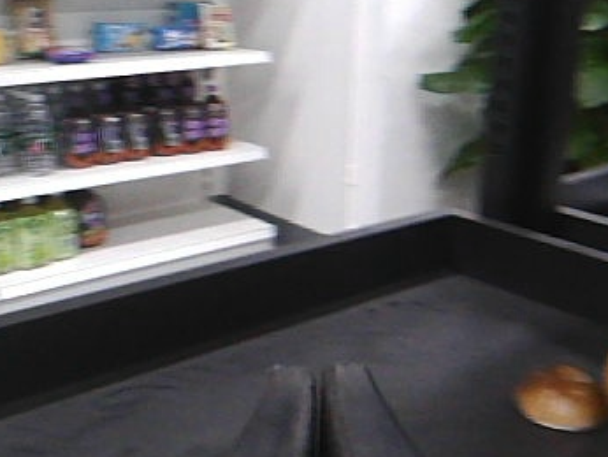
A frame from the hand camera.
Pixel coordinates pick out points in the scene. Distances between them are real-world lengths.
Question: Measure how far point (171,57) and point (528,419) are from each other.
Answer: about 2.097 metres

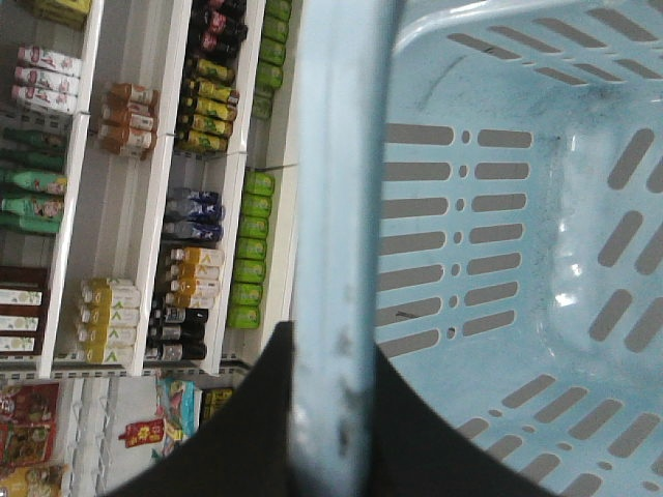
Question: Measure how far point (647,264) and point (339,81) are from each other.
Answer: about 0.252 metres

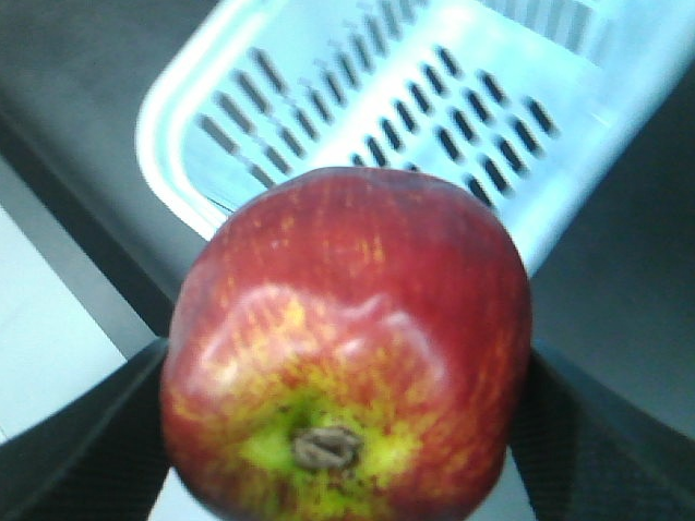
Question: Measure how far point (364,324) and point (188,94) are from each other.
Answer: about 0.224 metres

